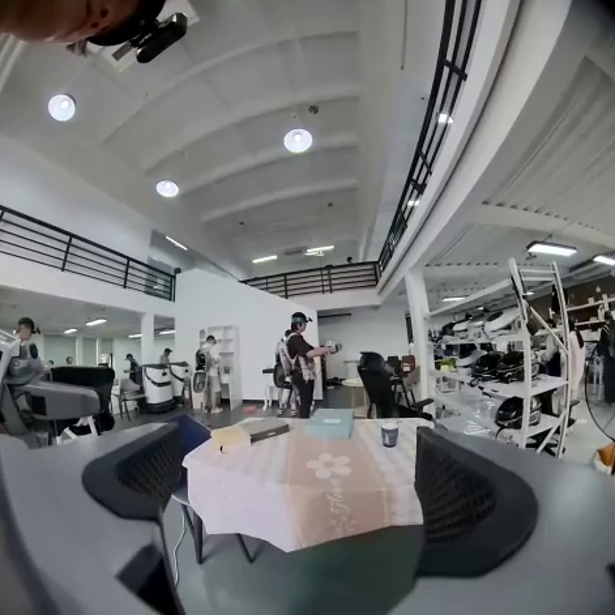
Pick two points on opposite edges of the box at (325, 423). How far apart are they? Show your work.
Real size ≈ 23.6 cm
Opposite edges: (308, 423), (353, 423)
Apparent size = 353 - 308 = 45 px
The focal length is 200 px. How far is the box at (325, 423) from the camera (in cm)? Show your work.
Distance from the camera = focal length × real size / apparent size = 200 × 23.6 / 45 = 104.9 cm
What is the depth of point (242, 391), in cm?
448.7
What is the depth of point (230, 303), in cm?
465.6
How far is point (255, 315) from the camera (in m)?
4.515
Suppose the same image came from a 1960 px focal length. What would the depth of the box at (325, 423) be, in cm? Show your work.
Distance from the camera = focal length × real size / apparent size = 1960 × 23.6 / 45 = 1027.9 cm
